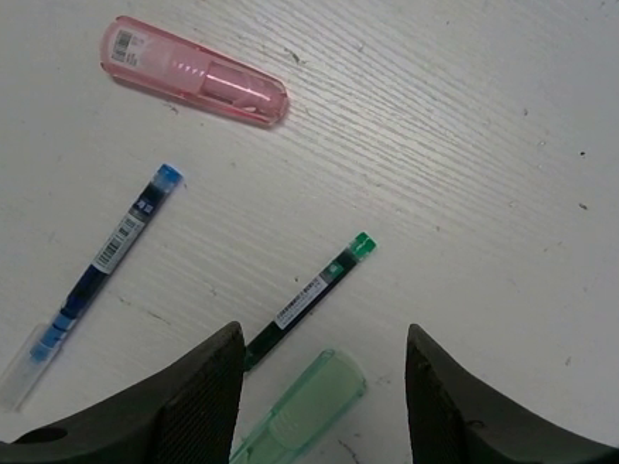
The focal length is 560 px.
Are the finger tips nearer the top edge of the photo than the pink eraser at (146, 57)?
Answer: No.
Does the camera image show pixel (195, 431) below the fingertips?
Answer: Yes.
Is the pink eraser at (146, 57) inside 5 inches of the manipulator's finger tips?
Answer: No.
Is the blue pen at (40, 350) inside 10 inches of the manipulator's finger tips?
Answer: Yes.
